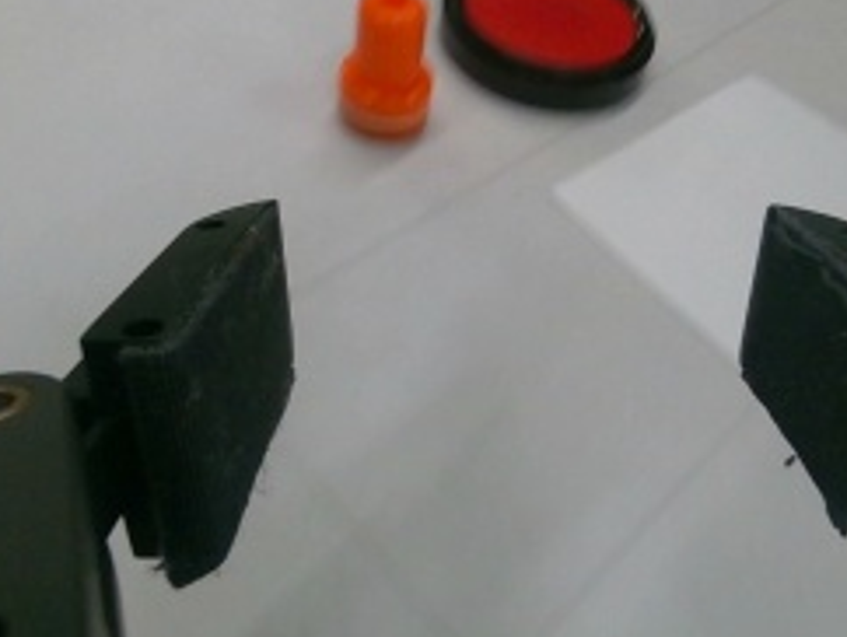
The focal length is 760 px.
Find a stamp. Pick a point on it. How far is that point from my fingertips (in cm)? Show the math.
Where the fingertips would meet: at (502, 296), depth: about 10.8 cm
Stamp: at (386, 61), depth: about 19.5 cm
Ahead = object depth - fingertip depth = 19.5 - 10.8 = 8.7 cm
Right of the fingertips: about -2.6 cm
Down from the fingertips: about -6.4 cm
Straight-line distance = sqrt(ahead^2 + right^2 + down^2) = sqrt(8.7^2 + (-2.6)^2 + (-6.4)^2) = 11.1 cm
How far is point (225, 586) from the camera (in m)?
0.140
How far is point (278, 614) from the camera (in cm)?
13.9
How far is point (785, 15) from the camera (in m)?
0.283
